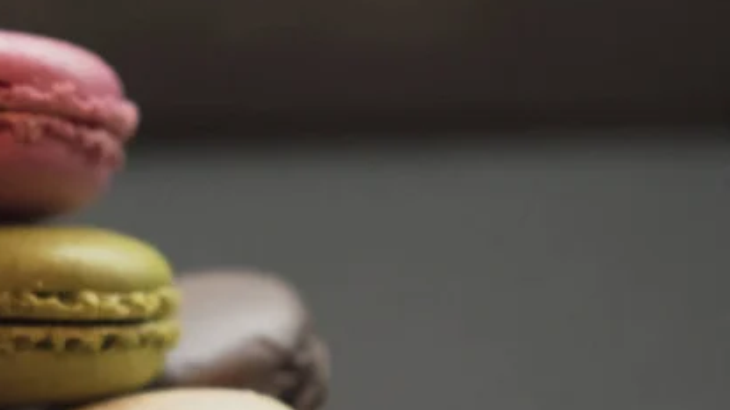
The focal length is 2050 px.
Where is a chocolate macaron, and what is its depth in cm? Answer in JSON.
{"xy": [248, 340], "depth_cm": 31.9}
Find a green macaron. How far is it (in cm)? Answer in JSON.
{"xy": [34, 318], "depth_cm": 27.9}
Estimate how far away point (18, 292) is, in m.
0.28
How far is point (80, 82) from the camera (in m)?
0.29
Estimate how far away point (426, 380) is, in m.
0.43
